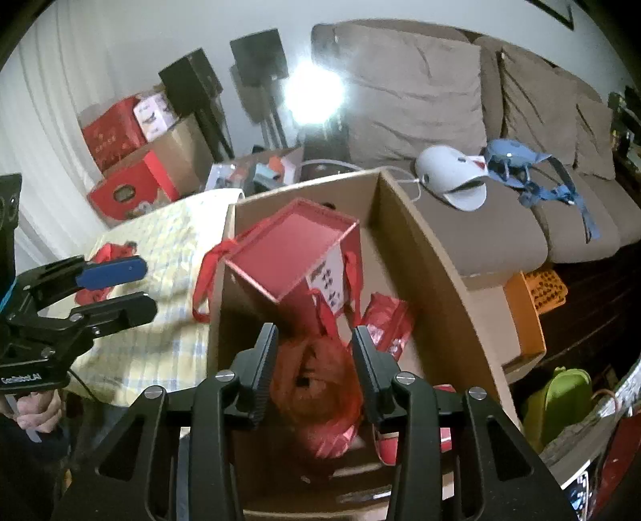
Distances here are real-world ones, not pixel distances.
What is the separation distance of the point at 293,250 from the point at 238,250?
0.063m

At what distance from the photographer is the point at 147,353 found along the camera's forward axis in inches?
9.51

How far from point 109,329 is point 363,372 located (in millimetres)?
124

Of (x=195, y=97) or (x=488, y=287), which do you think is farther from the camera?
(x=195, y=97)

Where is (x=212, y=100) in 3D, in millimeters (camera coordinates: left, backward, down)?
(355, -663, -576)

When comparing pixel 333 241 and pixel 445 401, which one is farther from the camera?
pixel 333 241

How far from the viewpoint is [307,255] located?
0.237m

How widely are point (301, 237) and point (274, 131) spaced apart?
0.999 m

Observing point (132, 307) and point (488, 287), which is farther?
point (488, 287)

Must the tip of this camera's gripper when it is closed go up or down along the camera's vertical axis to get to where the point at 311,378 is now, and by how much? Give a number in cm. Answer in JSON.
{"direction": "down", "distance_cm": 5.4}

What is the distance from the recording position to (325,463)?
19.8 cm

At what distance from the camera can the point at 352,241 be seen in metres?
0.251

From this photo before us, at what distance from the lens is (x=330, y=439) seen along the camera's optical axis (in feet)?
0.687

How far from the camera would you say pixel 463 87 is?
0.563m

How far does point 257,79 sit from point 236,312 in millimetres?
872

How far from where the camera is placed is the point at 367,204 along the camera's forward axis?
37.5 centimetres

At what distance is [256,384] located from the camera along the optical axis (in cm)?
7.5

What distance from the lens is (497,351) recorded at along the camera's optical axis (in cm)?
47.3

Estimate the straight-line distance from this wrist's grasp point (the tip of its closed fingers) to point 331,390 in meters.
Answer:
0.079

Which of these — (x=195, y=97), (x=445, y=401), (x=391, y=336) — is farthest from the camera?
(x=195, y=97)

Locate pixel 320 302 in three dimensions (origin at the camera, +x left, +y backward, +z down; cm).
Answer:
(-0.5, -24.2, 3.6)

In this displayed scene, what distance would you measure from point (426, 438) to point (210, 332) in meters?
0.205

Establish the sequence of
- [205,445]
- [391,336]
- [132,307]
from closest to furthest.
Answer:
[205,445]
[132,307]
[391,336]

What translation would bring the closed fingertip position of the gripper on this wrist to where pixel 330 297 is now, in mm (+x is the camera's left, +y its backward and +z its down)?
(-16, -135, -2)

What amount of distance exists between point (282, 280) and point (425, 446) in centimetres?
18.7

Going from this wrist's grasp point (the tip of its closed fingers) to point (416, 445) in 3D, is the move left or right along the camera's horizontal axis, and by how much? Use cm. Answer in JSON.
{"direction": "right", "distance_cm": 2.6}

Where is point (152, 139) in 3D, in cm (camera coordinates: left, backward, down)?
(58.6, -66.1, -45.6)
